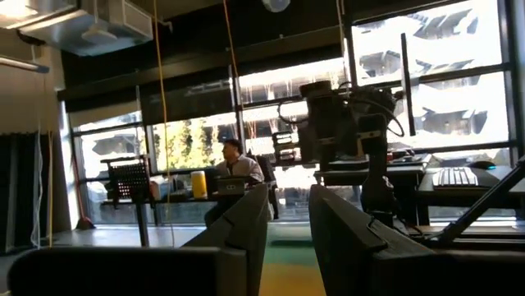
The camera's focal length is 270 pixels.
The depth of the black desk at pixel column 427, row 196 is 97 centimetres.
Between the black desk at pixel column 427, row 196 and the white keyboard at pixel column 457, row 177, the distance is 17 centimetres.
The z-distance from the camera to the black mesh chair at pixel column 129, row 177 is 244 centimetres.
